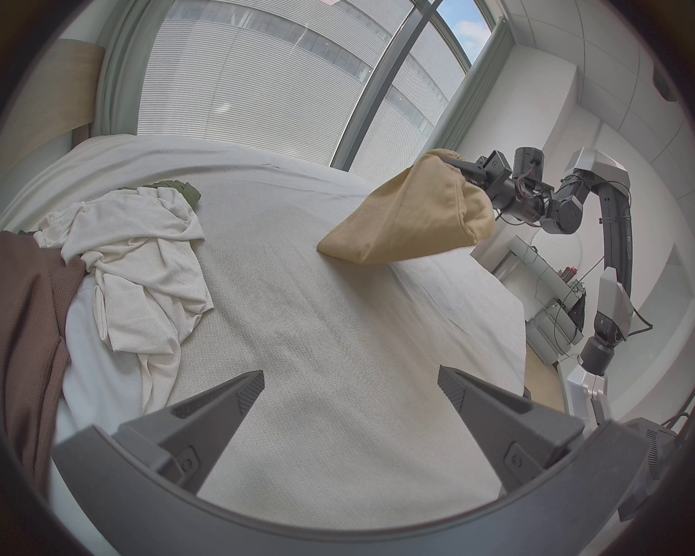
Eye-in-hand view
Tell me how far into the scene the spot at (332, 417) sits, measured from the camera.

0.142 m

The spot at (433, 138) is further than the spot at (308, 197) by how much?

0.874 m

What depth would a depth sensor at the camera report for the spot at (300, 419)?

0.130 m

how far apart the spot at (421, 367) and the spot at (429, 238)

0.167 m

